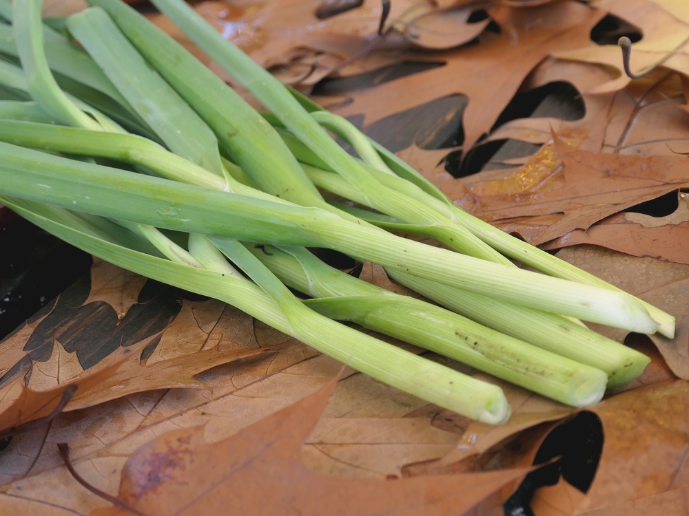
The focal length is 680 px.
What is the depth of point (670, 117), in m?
0.296
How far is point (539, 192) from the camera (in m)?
0.271
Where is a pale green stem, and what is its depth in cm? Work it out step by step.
Position in the image: (433, 328)
Opposite edges: (249, 245), (601, 397)
Apparent span = sqrt((601 - 249)**2 + (397 - 245)**2) = 383 px
True span ~ 12.0 cm
Depth = focal length * true span / apparent span = 680 * 12.0 / 383 = 21.3 cm
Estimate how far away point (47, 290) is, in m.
0.296
